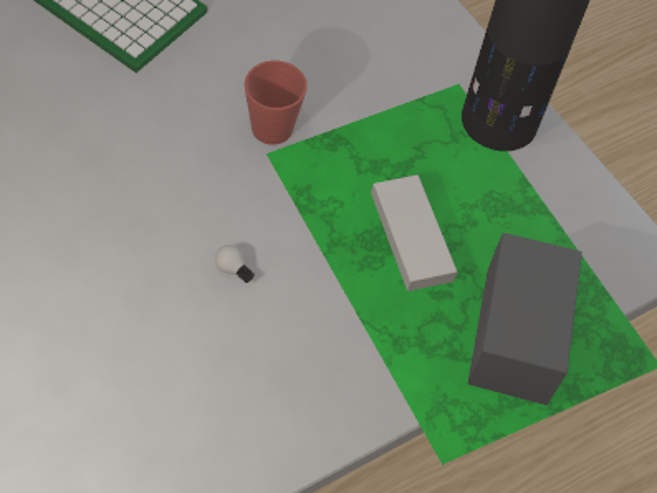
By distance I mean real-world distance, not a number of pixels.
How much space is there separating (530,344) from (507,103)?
0.280 m

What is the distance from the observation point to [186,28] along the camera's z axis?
1.376m

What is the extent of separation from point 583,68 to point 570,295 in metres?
1.491

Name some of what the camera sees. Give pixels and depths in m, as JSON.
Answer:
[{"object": "cup", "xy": [273, 93], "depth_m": 1.303}, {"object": "bottle", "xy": [528, 38], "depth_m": 1.163}, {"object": "bulb", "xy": [232, 262], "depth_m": 1.195}]

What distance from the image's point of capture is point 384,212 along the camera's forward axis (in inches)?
49.11

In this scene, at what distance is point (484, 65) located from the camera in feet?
4.073

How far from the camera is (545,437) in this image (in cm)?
210.5

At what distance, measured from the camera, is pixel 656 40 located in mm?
2600

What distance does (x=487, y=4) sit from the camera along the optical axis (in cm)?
261.7

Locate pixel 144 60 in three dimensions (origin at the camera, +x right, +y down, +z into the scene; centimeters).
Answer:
(-21.7, -22.1, 133.7)

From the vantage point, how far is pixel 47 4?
136.8cm

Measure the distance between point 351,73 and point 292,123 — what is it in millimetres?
133

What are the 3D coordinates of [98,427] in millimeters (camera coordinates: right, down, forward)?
(-224, 177, 1119)

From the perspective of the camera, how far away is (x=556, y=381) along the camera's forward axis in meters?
1.128
